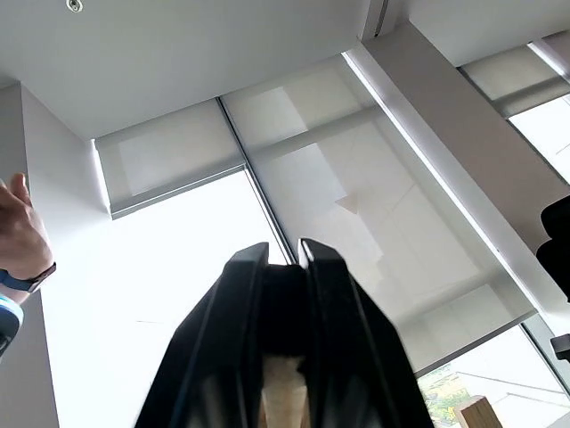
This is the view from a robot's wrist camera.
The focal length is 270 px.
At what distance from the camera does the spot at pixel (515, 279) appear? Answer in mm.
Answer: roughly 1557 millimeters
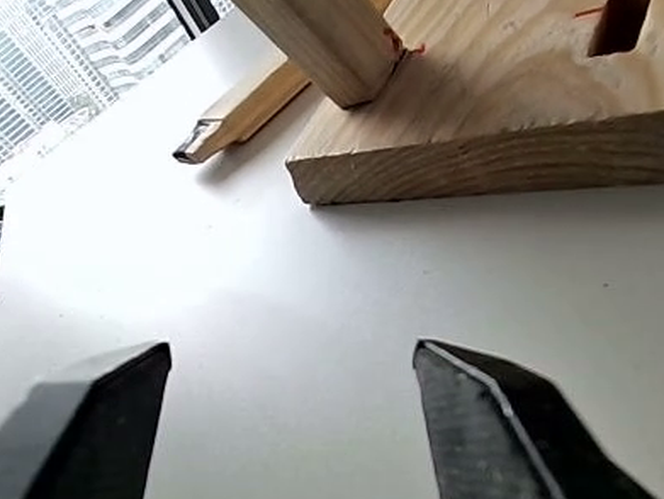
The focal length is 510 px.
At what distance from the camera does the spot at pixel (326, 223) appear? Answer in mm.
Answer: roughly 223 millimeters
